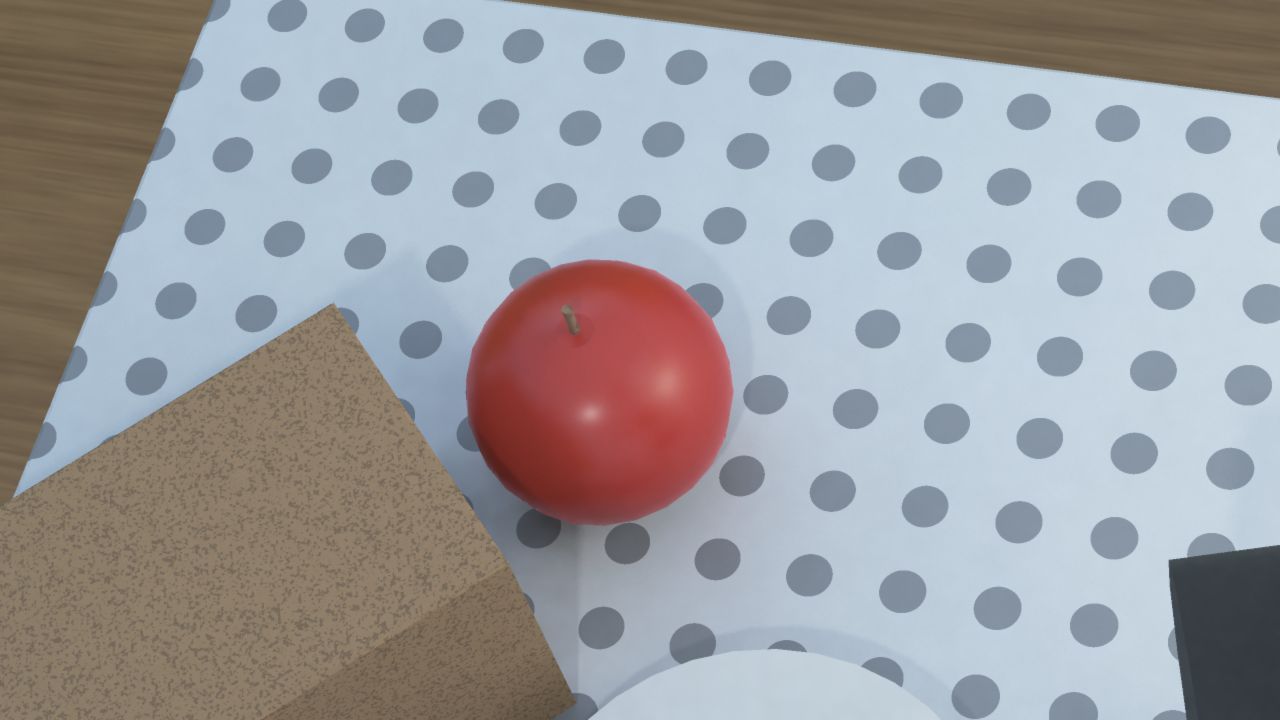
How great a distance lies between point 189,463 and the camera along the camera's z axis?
0.763m

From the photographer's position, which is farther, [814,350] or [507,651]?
[814,350]

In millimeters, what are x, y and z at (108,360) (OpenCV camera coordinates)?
(-143, 0, 878)

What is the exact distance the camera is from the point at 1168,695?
775 millimetres

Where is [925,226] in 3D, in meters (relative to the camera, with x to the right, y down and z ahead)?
(0.075, -0.035, 0.853)

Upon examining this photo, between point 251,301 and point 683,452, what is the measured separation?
0.152 meters

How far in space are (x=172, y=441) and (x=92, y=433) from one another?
10.7 centimetres

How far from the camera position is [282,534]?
74.9 cm

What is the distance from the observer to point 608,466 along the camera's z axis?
2.566 feet

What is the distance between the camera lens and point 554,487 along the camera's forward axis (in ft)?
2.586

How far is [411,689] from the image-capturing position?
0.753 m

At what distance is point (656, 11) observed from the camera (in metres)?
1.915

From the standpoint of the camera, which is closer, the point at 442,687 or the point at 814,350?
the point at 442,687

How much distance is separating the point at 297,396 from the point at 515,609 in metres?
0.073

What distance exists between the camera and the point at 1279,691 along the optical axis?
0.581 metres

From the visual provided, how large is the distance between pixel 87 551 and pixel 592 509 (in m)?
0.122

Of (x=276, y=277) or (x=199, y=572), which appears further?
(x=276, y=277)

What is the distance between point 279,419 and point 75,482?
0.050 m

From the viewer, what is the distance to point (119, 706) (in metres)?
0.734

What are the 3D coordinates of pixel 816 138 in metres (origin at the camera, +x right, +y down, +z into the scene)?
(0.047, -0.059, 0.873)

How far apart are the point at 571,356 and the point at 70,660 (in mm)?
138
